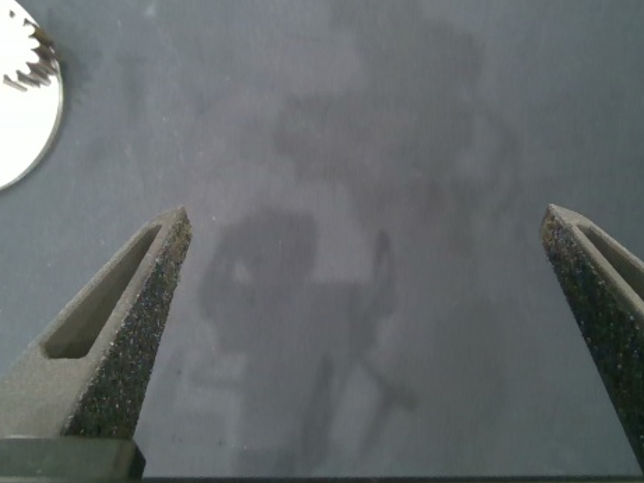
the disc at 3,143 camera distance = 0.29 metres.
distance the disc at 3,143 to the point at 74,74 = 0.06 metres.
the point at 126,275 distance from viewpoint = 0.10 metres.
3D distance between the point at 320,194 and the point at 599,272 = 0.23 metres.
the point at 599,272 observed depth = 0.10 metres.
distance from camera to the point at 74,74 = 0.29 metres.
the point at 233,345 distance from lens = 0.31 metres.
depth at the point at 199,330 = 0.31 metres.
